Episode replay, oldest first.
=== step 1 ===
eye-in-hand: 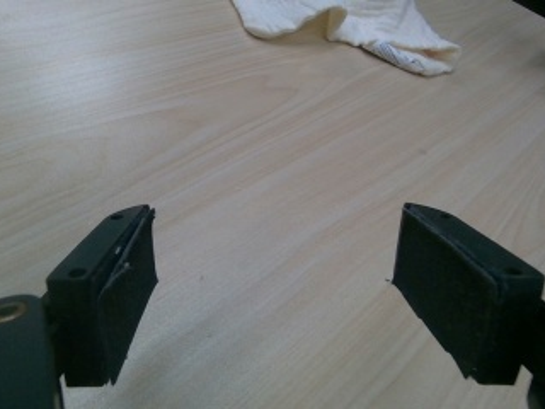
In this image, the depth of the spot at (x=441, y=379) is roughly 16.5 centimeters.
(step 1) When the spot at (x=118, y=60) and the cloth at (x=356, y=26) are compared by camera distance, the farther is the cloth at (x=356, y=26).
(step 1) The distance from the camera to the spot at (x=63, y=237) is 15.3 centimeters.
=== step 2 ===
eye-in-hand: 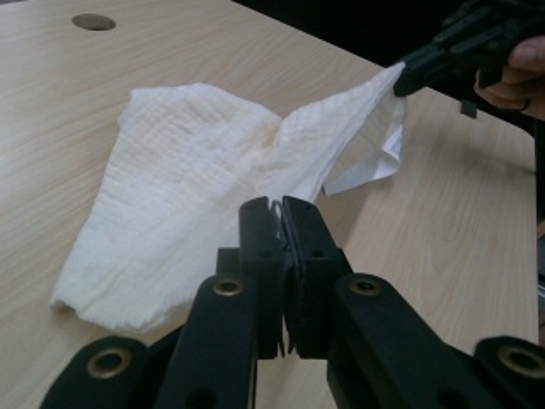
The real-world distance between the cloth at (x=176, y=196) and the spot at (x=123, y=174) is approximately 4.2 centimeters.
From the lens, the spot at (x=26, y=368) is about 16.3 centimeters away.
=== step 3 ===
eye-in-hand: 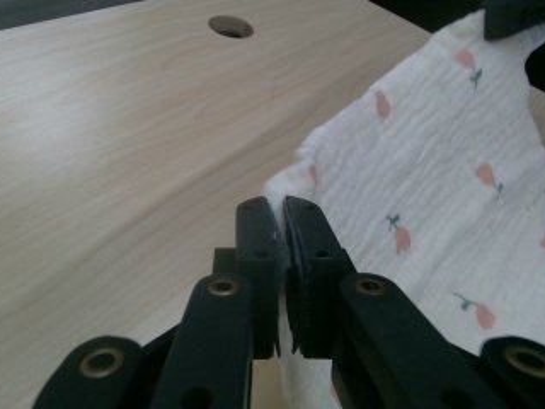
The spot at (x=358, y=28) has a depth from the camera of 46.3 centimeters.
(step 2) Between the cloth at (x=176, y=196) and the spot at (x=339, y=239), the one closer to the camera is the cloth at (x=176, y=196).
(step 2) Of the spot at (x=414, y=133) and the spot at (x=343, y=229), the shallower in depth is the spot at (x=343, y=229).
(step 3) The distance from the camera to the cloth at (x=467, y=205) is 25.8 centimeters.
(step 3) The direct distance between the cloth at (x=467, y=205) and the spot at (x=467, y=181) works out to 1.7 centimeters.
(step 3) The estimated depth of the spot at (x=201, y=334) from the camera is 6.0 centimeters.
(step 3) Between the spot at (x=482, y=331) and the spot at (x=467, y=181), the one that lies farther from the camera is the spot at (x=467, y=181).
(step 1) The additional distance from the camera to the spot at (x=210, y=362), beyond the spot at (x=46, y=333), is 8.4 centimeters.
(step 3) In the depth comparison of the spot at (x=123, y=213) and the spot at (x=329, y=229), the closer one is the spot at (x=329, y=229).
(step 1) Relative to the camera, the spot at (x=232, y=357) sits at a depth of 14.5 centimeters.
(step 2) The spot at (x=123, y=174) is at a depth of 24.5 centimeters.
